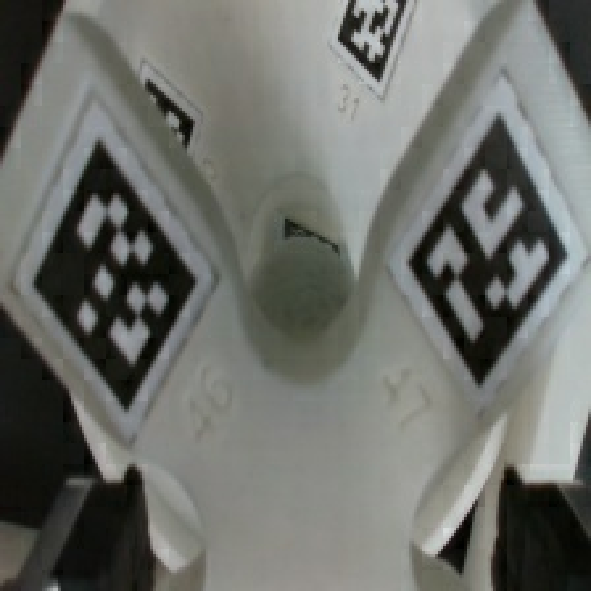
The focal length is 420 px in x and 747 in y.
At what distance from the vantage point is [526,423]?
17.9 cm

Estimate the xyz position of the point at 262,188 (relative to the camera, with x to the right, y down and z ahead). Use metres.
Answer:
(-0.016, -0.025, 0.180)

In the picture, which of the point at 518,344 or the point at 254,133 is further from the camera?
the point at 254,133

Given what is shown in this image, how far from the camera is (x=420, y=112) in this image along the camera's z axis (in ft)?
0.579

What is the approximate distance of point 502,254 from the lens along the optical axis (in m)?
0.070

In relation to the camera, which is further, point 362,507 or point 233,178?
point 233,178

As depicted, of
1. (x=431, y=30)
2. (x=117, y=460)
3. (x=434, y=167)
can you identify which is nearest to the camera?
(x=434, y=167)

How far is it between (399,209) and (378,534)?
0.036 m

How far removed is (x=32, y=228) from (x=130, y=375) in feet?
0.068

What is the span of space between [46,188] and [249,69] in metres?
0.113

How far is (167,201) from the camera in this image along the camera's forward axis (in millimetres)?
68

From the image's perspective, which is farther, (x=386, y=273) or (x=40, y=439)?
(x=40, y=439)

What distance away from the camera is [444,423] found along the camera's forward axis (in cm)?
7.7

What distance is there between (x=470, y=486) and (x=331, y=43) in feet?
0.424

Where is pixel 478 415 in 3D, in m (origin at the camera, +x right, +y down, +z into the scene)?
(0.033, 0.013, 0.076)

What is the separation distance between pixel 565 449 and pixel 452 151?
14.9 centimetres

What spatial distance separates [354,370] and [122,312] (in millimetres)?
41

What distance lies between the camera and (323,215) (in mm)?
153

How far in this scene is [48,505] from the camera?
0.205m

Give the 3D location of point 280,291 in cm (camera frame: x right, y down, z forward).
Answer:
(-0.4, 0.0, 9.8)

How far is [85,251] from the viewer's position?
0.070 m

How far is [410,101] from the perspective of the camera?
17.5 centimetres

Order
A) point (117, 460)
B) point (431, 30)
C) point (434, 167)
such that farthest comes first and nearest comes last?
point (117, 460) > point (431, 30) > point (434, 167)
